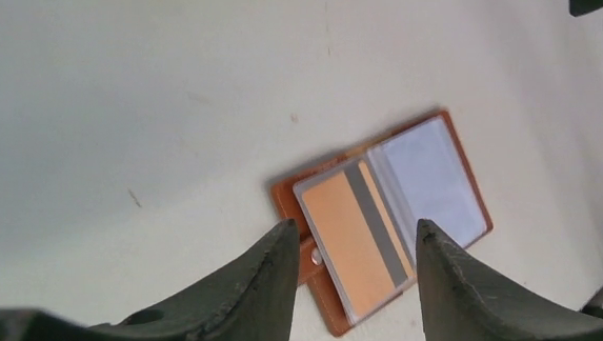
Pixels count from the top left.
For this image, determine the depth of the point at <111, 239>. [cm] 24.3 cm.
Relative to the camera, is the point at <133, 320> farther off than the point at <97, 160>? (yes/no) No.
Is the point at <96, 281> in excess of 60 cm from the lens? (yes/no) No.
